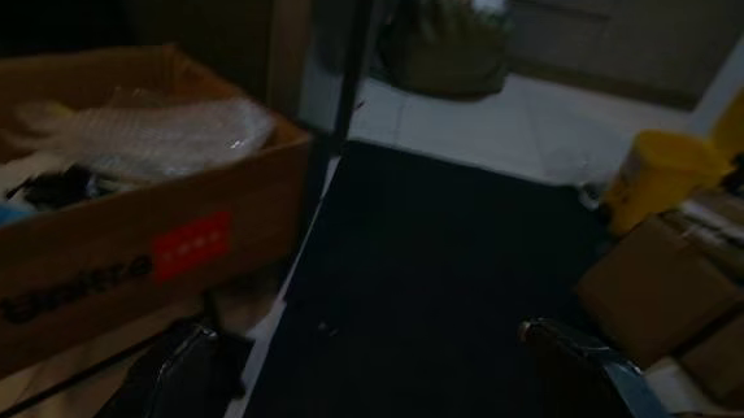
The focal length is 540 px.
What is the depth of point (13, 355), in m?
0.508
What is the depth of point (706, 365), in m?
0.986
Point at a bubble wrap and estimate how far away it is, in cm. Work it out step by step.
Position in the image: (148, 144)
Edges: (12, 143), (266, 138)
Size in the image = √((266 − 12)² + (143 − 138)²) = 254 px
True size ≈ 29.8 cm
Distance = focal length × true size ÷ size in the image = 540 × 29.8 ÷ 254 = 63.4 cm
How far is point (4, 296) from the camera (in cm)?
46.2
